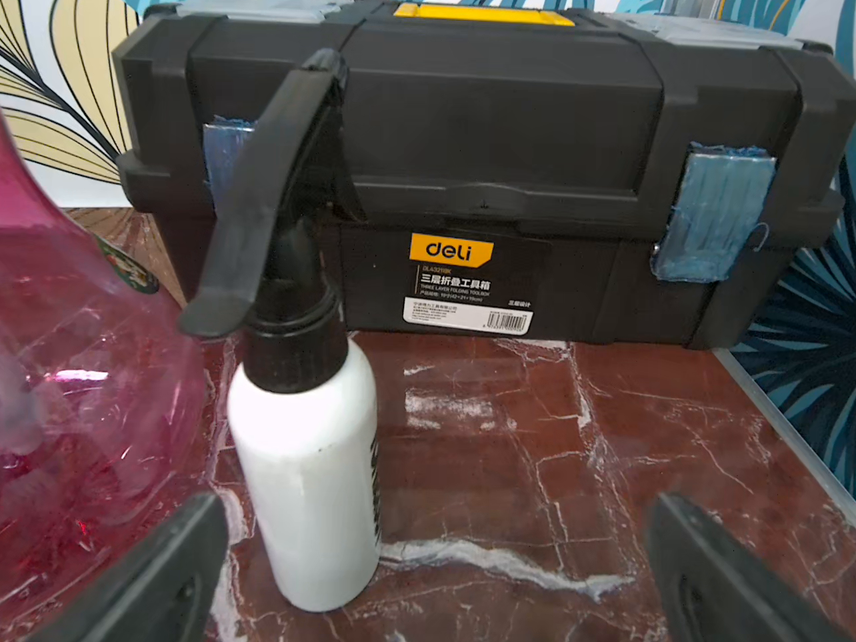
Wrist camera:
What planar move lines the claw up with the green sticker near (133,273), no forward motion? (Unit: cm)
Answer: 12.4 centimetres left, 0.2 centimetres up
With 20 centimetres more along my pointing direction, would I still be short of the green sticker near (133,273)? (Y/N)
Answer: N
